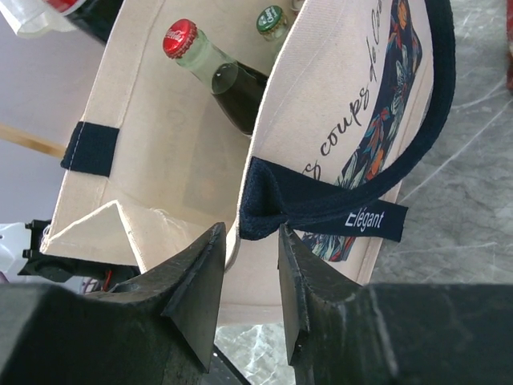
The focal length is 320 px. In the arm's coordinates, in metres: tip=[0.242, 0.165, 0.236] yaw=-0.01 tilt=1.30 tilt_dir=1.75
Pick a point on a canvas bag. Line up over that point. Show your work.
Canvas bag: at (355, 107)
Going straight down, the gripper lands at: (251, 230)
Gap right in the image ≈ 0.042 m
Gap up in the image ≈ 0.078 m
Image right, in the arm's axes = (cos(yaw), sin(yaw)) = (cos(-0.01), sin(-0.01)) = (1.000, -0.010)
Image up, in the arm's axes = (-sin(yaw), cos(yaw)) = (0.010, 1.000)
Move = gap right · image right + gap up · image up = 0.042 · (1.000, -0.010) + 0.078 · (0.010, 1.000) = (0.043, 0.078) m
Goal = tip + move = (0.242, 0.165) + (0.043, 0.078) = (0.285, 0.243) m
Length of the move = √(0.043² + 0.078²) = 0.089 m
Lined up already (within 0.02 m)? 0.089 ≥ 0.02, so no
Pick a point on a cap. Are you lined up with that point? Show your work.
Cap: at (180, 35)
Going straight down, the gripper lands at: (251, 230)
Gap right in the image ≈ -0.045 m
Gap up in the image ≈ 0.133 m
Image right, in the arm's axes = (cos(yaw), sin(yaw)) = (cos(-0.01), sin(-0.01)) = (1.000, -0.010)
Image up, in the arm's axes = (-sin(yaw), cos(yaw)) = (0.010, 1.000)
Move = gap right · image right + gap up · image up = -0.045 · (1.000, -0.010) + 0.133 · (0.010, 1.000) = (-0.044, 0.133) m
Goal = tip + move = (0.242, 0.165) + (-0.044, 0.133) = (0.198, 0.298) m
Length of the move = √((-0.044)² + 0.133²) = 0.140 m
Lined up (within 0.02 m)? 0.140 ≥ 0.02, so no
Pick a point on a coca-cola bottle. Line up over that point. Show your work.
Coca-cola bottle: at (237, 86)
Going straight down, the gripper lands at: (251, 230)
Gap right in the image ≈ -0.042 m
Gap up in the image ≈ 0.128 m
Image right, in the arm's axes = (cos(yaw), sin(yaw)) = (cos(-0.01), sin(-0.01)) = (1.000, -0.010)
Image up, in the arm's axes = (-sin(yaw), cos(yaw)) = (0.010, 1.000)
Move = gap right · image right + gap up · image up = -0.042 · (1.000, -0.010) + 0.128 · (0.010, 1.000) = (-0.041, 0.128) m
Goal = tip + move = (0.242, 0.165) + (-0.041, 0.128) = (0.201, 0.293) m
Length of the move = √((-0.041)² + 0.128²) = 0.134 m
Lined up already (within 0.02 m)? 0.134 ≥ 0.02, so no
